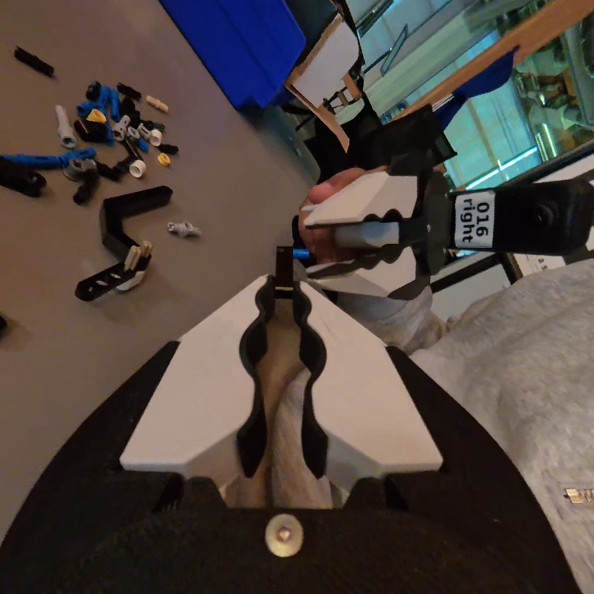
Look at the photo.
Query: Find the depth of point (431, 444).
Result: 0.067 m
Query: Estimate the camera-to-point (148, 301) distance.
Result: 0.165 m
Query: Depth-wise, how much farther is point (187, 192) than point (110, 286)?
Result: 0.101 m
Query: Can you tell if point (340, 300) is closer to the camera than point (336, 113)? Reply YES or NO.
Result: YES
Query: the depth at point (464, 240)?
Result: 0.257 m
